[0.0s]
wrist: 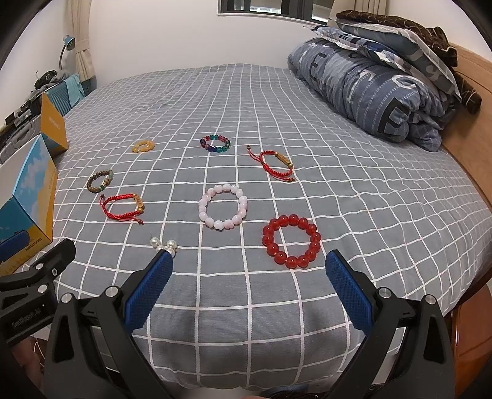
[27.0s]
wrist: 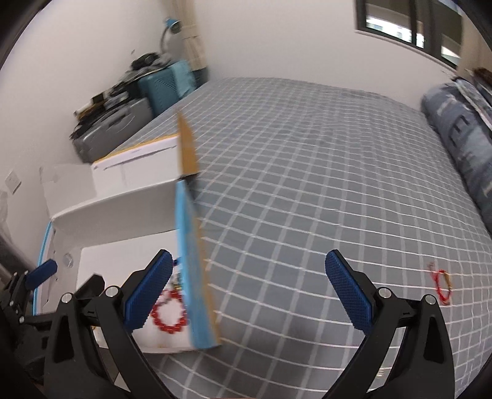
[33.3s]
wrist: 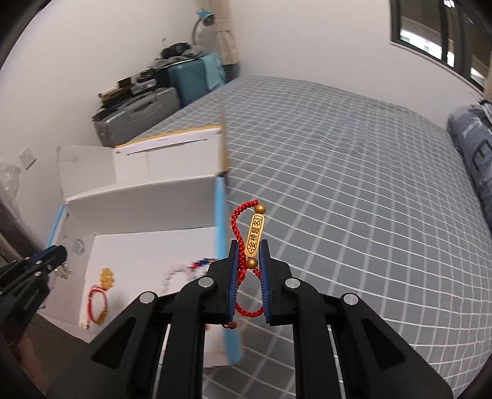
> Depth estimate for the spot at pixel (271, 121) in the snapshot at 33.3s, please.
Approx. 685 millimetres
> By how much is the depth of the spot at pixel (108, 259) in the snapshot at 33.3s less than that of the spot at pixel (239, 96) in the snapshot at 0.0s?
382 millimetres
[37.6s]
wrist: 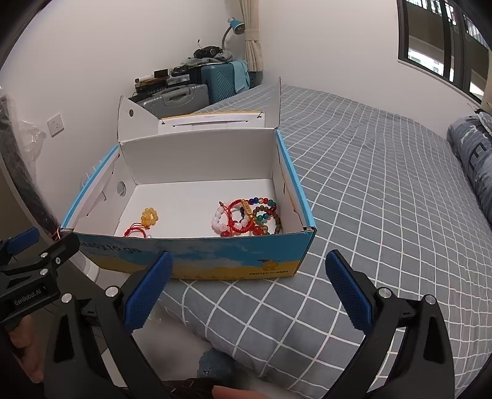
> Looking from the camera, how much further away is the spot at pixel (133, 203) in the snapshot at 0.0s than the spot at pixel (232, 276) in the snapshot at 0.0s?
Approx. 61 millimetres
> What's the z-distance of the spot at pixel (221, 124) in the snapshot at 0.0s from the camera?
Approx. 448 millimetres
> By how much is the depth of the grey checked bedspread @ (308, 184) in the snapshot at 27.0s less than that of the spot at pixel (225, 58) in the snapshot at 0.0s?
512 millimetres
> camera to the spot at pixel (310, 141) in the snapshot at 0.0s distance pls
Approx. 393 millimetres
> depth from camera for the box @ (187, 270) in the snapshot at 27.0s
Approx. 184 millimetres
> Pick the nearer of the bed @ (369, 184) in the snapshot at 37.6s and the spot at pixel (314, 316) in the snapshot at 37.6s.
The spot at pixel (314, 316) in the snapshot at 37.6s
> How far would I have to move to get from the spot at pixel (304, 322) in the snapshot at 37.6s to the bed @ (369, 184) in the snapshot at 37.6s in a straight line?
Approx. 379 millimetres
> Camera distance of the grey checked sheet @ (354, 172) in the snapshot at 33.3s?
Approx. 458 millimetres
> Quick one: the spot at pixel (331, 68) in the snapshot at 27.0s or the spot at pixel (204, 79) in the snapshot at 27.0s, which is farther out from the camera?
The spot at pixel (204, 79) in the snapshot at 27.0s
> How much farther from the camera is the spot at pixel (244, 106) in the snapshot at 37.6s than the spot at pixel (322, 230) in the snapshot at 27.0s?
596 millimetres
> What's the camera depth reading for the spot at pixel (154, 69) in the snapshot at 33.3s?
Approx. 753 millimetres
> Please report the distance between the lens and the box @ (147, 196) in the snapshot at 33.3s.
Approx. 266 millimetres
